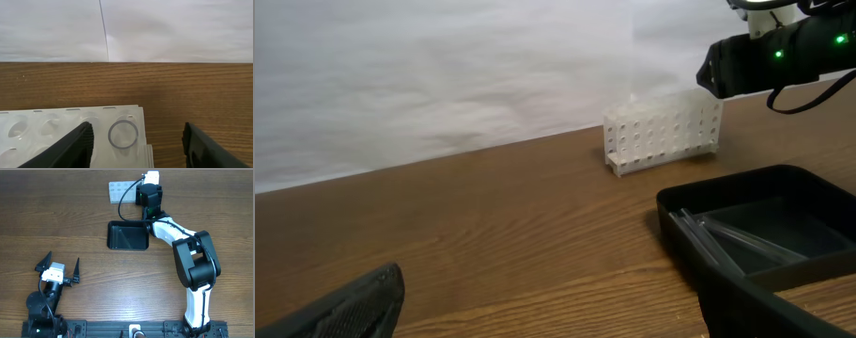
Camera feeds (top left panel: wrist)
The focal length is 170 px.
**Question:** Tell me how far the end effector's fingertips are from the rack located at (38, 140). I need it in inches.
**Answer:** ~3.4 inches

